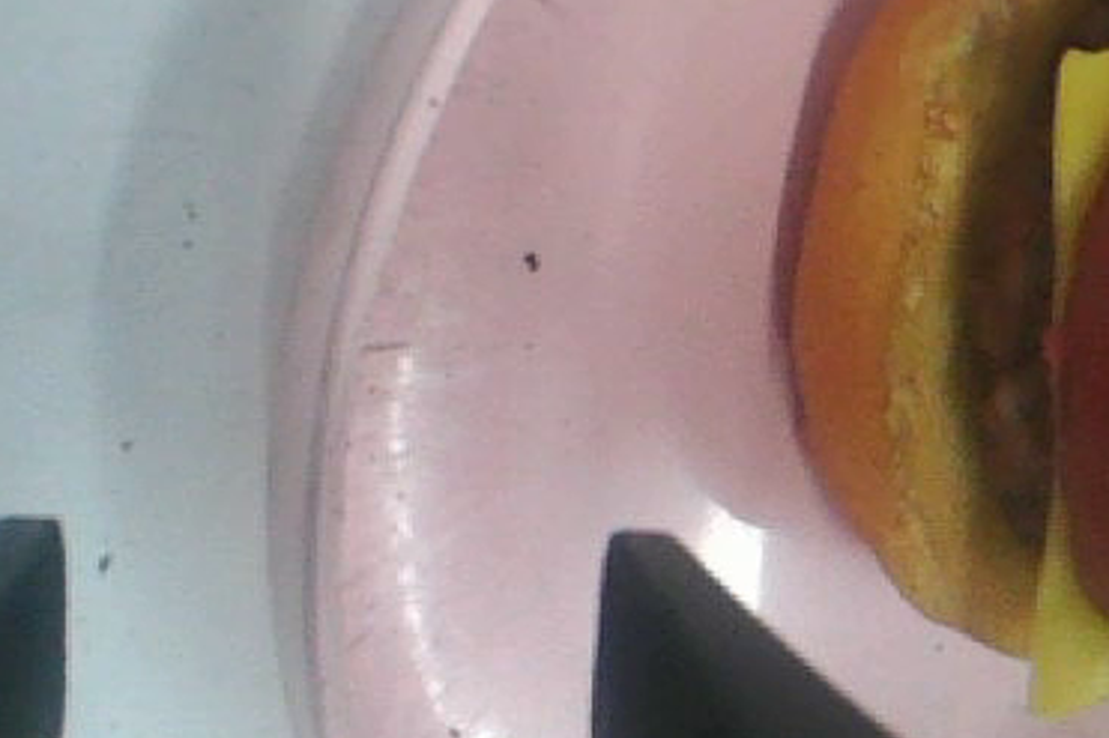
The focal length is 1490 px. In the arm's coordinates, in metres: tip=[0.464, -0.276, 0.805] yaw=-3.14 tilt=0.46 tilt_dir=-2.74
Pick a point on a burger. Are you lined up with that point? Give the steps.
Burger: pixel (1050, 315)
Where the gripper would land: (178, 464)
Gap right in the picture ≈ 0.088 m
Gap up in the picture ≈ 0.015 m
Picture right, in the arm's axes = (cos(yaw), sin(yaw)) = (cos(-3.14), sin(-3.14)) = (-1.000, -0.002)
Picture up, in the arm's axes = (-sin(yaw), cos(yaw)) = (0.002, -1.000)
Move = gap right × picture right + gap up × picture up = 0.088 × (-1.000, -0.002) + 0.015 × (0.002, -1.000) = (-0.088, -0.015) m
Goal = tip + move = (0.464, -0.276) + (-0.088, -0.015) = (0.376, -0.291) m
Length of the move = √((-0.088)² + (-0.015)²) = 0.089 m
Lined up (within 0.02 m)? 0.089 ≥ 0.02, so no
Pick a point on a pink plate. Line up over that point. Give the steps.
Pink plate: pixel (533, 371)
Where the gripper would land: (178, 464)
Gap right in the picture ≈ 0.043 m
Gap up in the picture ≈ 0.005 m
Picture right, in the arm's axes = (cos(yaw), sin(yaw)) = (cos(-3.14), sin(-3.14)) = (-1.000, -0.002)
Picture up, in the arm's axes = (-sin(yaw), cos(yaw)) = (0.002, -1.000)
Move = gap right × picture right + gap up × picture up = 0.043 × (-1.000, -0.002) + 0.005 × (0.002, -1.000) = (-0.043, -0.005) m
Goal = tip + move = (0.464, -0.276) + (-0.043, -0.005) = (0.421, -0.281) m
Length of the move = √((-0.043)² + (-0.005)²) = 0.043 m
Lined up already (within 0.02 m)? 0.043 ≥ 0.02, so no
